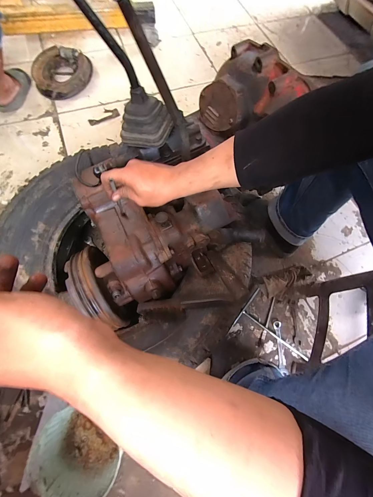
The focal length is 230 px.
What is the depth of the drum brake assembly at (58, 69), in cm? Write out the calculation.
Edges: (31, 73), (92, 73)
Actual size parallel to the image plane ~ 28.9 cm
Size in the image = 92 - 31 = 61 px
Distance from the camera = focal length * actual size / size in the image = 230 * 28.9 / 61 = 109.0 cm
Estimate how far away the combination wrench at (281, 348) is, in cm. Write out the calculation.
Edges: (276, 320), (284, 376)
Actual size parallel to the image plane ~ 17.3 cm
Size in the image = sqrt((284 - 276)**2 + (376 - 320)**2) = 57 px
Distance from the camera = focal length * actual size / size in the image = 230 * 17.3 / 57 = 69.8 cm
